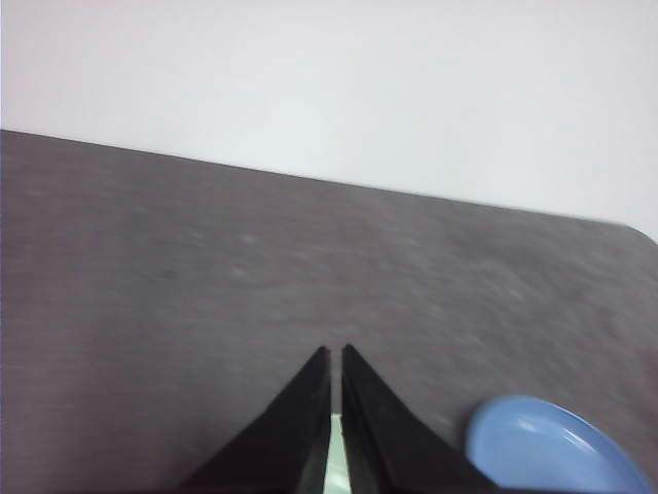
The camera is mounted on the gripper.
1. I want to know how far the spot at 266,439 is from the camera.
Looks like 7.9 cm.
2. Can you estimate how far the spot at 57,310 is from the spot at 307,256?
It comes to 29.7 cm.
3. Which is nearest the camera out of the spot at 307,256 and the spot at 130,340?
The spot at 130,340 is the nearer one.
4. Do you think the spot at 57,310 or the spot at 590,253 is closer to the camera?
It's the spot at 57,310.
5. What's the distance from my viewpoint to the spot at 92,415?
It's about 37.0 cm away.
6. Give the 3D distance separating the spot at 2,162 and the spot at 590,253.
It's about 99.1 cm.
7. How far from the camera would you say the spot at 2,162 is?
Its depth is about 59.1 cm.
8. How far does the spot at 266,439 sit from the spot at 130,340?
I'd say 40.5 cm.
